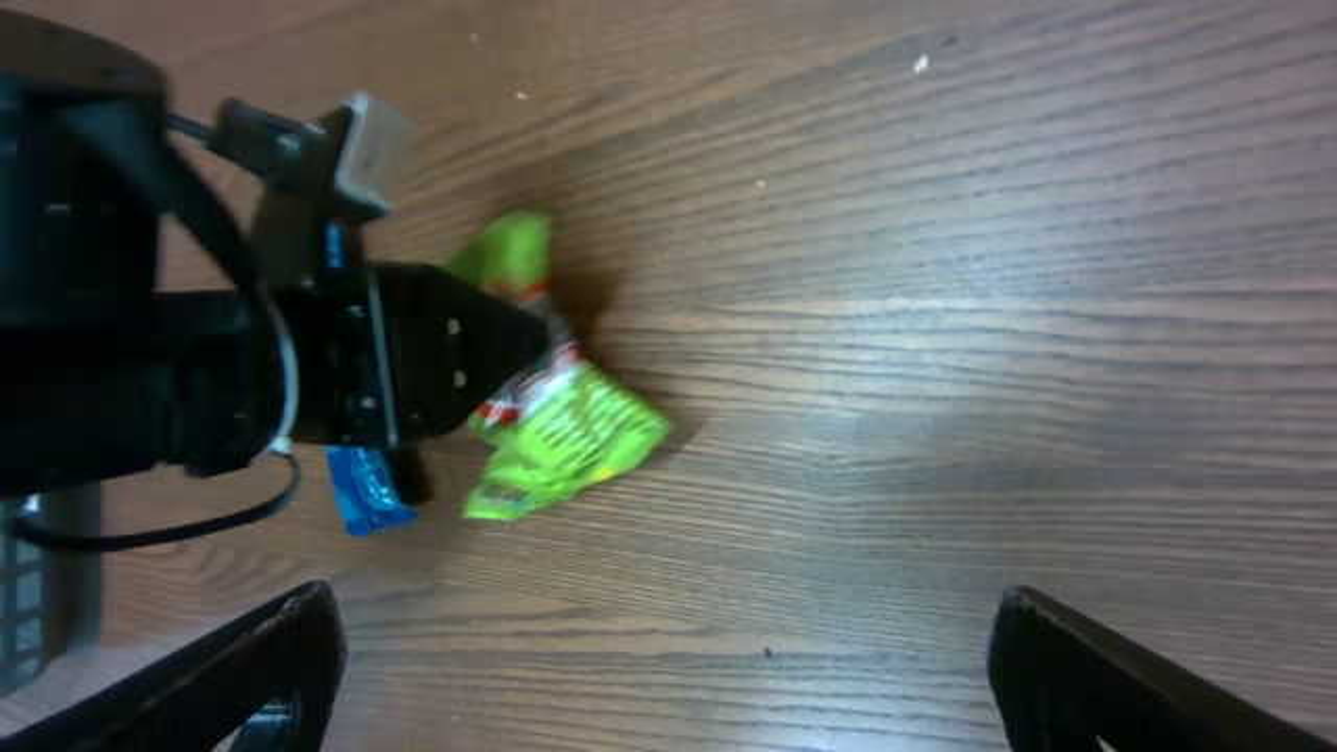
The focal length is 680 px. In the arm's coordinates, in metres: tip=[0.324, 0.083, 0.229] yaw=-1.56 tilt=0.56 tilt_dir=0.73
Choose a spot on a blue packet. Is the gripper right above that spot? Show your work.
Blue packet: pixel (372, 510)
Going straight down, the gripper lands at: (860, 442)
Gap right in the picture ≈ -0.286 m
Gap up in the picture ≈ -0.055 m
Picture right, in the arm's axes = (cos(yaw), sin(yaw)) = (cos(-1.56), sin(-1.56)) = (0.011, -1.000)
Picture up, in the arm's axes = (-sin(yaw), cos(yaw)) = (1.000, 0.011)
Move = gap right * picture right + gap up * picture up = -0.286 * (0.011, -1.000) + (-0.055) * (1.000, 0.011) = (-0.058, 0.285) m
Goal = tip + move = (0.324, 0.083) + (-0.058, 0.285) = (0.266, 0.368) m
Length of the move = sqrt((-0.058)^2 + 0.285^2) = 0.291 m
Lined up (within 0.02 m)? 0.291 >= 0.02, so no
